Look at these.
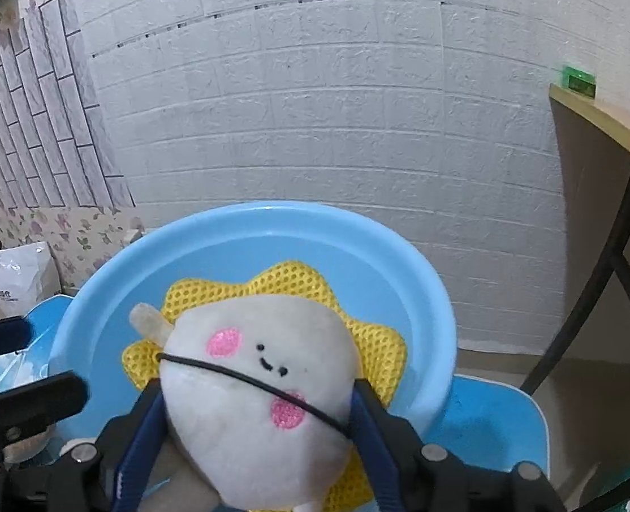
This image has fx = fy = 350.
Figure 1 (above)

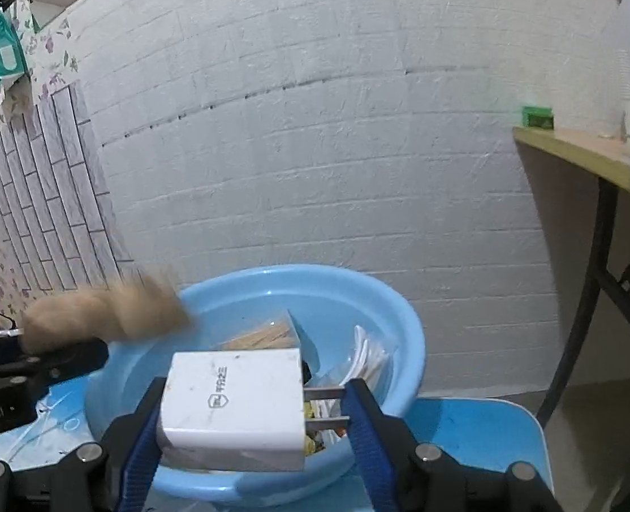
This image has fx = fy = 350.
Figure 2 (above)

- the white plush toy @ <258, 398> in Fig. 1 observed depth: 3.6 inches
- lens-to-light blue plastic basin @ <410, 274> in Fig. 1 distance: 9.0 inches
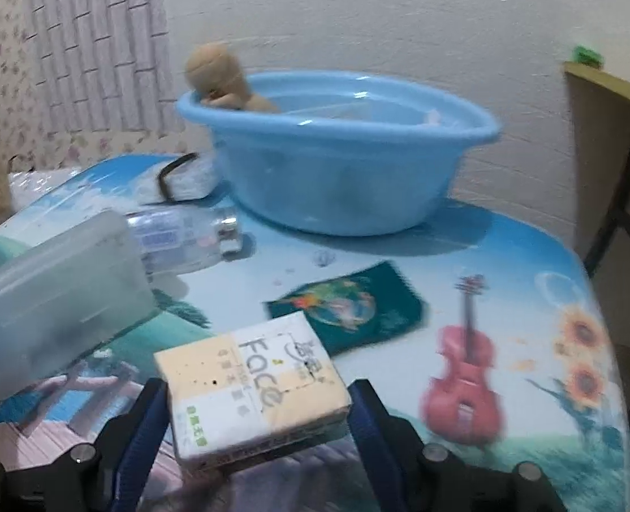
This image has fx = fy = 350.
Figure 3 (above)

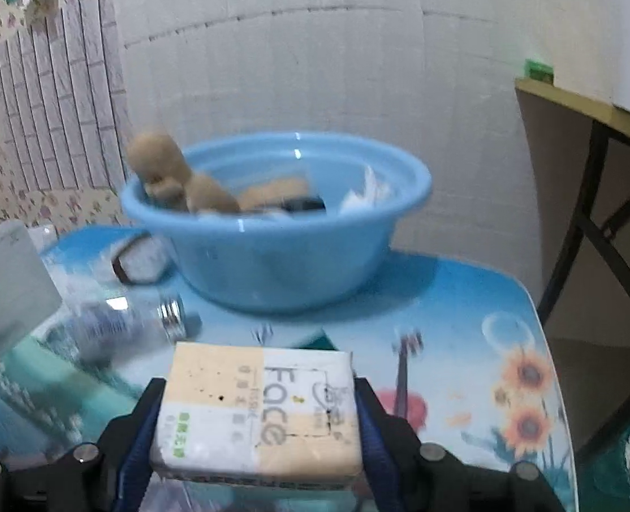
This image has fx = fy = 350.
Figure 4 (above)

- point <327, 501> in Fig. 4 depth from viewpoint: 5.5 inches
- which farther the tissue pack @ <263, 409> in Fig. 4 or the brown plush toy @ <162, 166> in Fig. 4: the brown plush toy
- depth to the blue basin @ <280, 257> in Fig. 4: 8.5 inches
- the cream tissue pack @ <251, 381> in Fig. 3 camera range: 4.4 inches
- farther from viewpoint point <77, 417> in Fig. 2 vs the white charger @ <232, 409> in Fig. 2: point <77, 417> in Fig. 2
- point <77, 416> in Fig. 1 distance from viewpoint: 5.4 inches
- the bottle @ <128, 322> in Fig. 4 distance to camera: 8.1 inches
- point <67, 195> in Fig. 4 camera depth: 36.7 inches
